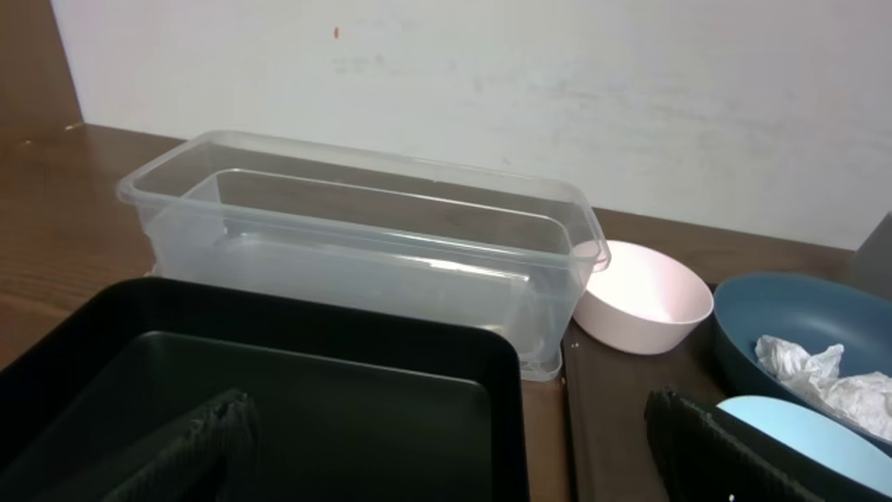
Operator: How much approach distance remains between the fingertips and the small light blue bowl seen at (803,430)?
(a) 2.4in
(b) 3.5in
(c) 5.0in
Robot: (c) 5.0in
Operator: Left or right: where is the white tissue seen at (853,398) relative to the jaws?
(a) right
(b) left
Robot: (a) right
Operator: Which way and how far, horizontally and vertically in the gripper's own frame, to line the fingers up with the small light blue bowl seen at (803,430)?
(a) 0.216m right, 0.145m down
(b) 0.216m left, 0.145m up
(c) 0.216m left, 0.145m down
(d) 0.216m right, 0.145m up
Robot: (a) 0.216m right, 0.145m down
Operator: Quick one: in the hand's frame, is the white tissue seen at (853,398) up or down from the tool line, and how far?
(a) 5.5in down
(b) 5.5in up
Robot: (a) 5.5in down
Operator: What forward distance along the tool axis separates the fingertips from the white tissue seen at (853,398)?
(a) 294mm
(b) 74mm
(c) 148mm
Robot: (c) 148mm
